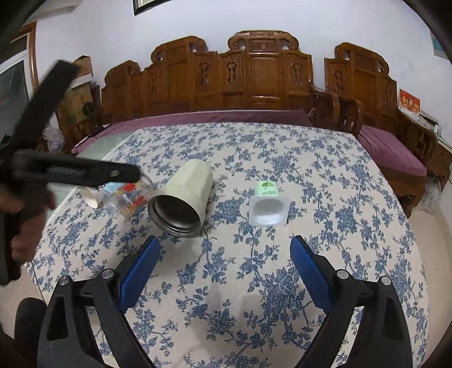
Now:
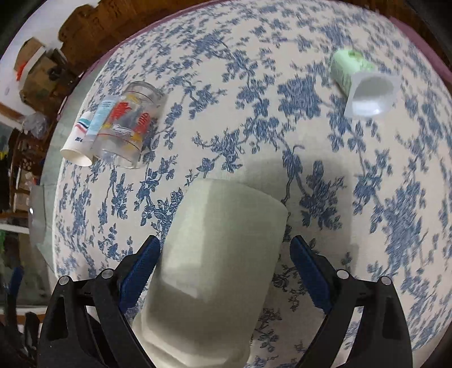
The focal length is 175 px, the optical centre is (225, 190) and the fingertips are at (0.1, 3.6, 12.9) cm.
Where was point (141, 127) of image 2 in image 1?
[137, 202]
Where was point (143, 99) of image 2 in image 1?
[143, 186]
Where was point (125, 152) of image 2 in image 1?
[123, 211]
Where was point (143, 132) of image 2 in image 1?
[137, 206]
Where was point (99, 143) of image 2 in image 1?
[109, 197]
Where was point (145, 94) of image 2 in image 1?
[145, 184]
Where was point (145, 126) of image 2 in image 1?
[140, 203]
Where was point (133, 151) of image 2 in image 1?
[128, 213]
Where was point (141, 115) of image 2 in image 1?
[139, 195]
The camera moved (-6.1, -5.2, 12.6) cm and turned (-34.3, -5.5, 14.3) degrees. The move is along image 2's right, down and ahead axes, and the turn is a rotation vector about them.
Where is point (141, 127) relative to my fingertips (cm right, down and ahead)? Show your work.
Match in image 1: (137, 202)
Lens distortion: too large to triangulate
Depth ≈ 18.0 cm
Right of the camera ≈ -9.9 cm
Down from the camera ≈ -7.5 cm
Offset = (right, down, depth) − fingertips = (-9.9, -7.5, 18.0) − (0.1, 3.6, 12.9) = (-10.0, -11.1, 5.1) cm
Would closing now pinch that exact spot? no
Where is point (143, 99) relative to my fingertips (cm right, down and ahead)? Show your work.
Match in image 1: (143, 186)
Lens distortion: too large to triangulate
Depth ≈ 17.5 cm
Right of the camera ≈ -10.0 cm
Down from the camera ≈ -11.1 cm
Offset = (right, down, depth) − fingertips = (-10.0, -11.1, 17.5) − (0.1, 3.6, 12.9) = (-10.1, -14.7, 4.6) cm
Would closing now pinch that exact spot? no
